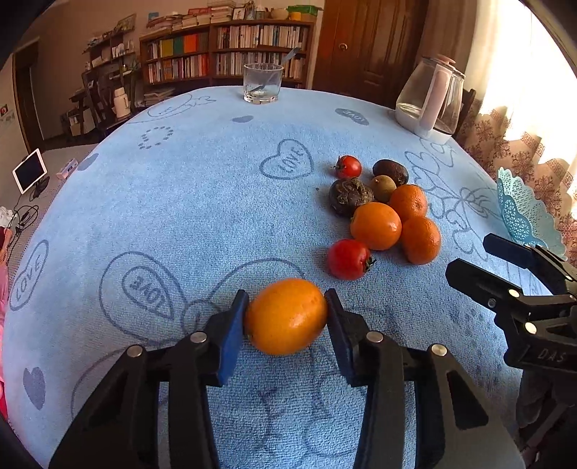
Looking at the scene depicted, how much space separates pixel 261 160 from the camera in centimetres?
22.7

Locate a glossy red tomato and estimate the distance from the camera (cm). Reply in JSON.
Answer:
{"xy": [349, 259], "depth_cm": 13.7}

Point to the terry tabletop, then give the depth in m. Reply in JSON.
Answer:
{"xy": [202, 201], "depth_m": 0.180}

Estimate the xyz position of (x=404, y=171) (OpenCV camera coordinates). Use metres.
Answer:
(0.127, -0.070, 0.206)

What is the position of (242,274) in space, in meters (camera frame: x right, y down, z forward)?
(-0.029, 0.024, 0.143)

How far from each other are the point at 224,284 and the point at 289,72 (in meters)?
1.88

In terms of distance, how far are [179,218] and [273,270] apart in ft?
0.29

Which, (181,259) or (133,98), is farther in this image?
(133,98)

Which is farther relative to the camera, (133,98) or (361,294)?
(133,98)

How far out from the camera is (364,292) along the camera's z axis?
0.14 m

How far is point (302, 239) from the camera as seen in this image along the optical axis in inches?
6.60

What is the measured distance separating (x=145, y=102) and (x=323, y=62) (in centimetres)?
175.4

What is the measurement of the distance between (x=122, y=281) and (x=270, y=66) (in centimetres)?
42.5

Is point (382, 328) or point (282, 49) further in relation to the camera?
point (282, 49)

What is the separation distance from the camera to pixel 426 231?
0.478 feet

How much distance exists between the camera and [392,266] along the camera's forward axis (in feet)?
0.53

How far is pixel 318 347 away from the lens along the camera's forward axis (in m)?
0.12

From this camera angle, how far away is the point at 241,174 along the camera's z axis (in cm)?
20.9

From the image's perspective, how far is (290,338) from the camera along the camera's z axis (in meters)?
0.09
